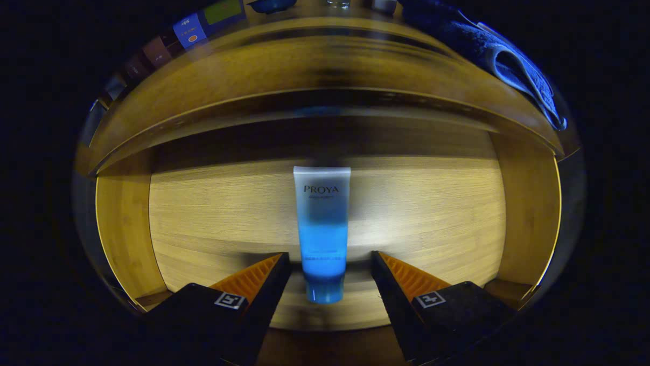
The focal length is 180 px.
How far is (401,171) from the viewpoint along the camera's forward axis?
0.431ft

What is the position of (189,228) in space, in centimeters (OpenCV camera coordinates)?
(-13.7, 5.0, 13.2)

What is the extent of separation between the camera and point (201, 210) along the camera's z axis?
0.13 meters

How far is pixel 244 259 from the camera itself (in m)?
0.13

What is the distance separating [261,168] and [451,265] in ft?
0.69

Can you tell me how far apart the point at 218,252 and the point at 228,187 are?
0.07 meters

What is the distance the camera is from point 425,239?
5.02 inches

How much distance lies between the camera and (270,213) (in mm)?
132

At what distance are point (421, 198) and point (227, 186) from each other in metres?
0.16

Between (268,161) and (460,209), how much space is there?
0.588 ft

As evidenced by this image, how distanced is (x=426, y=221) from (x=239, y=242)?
16.2 cm

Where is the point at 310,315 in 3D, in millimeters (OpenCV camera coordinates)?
(-16, 150, 126)

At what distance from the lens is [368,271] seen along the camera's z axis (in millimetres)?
127

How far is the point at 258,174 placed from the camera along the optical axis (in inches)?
5.25

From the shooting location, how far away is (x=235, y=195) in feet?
0.44

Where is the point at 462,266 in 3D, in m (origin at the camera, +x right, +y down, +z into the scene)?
(0.148, 0.101, 0.125)

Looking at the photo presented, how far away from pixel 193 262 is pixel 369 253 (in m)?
0.18

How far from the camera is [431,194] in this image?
0.428 ft
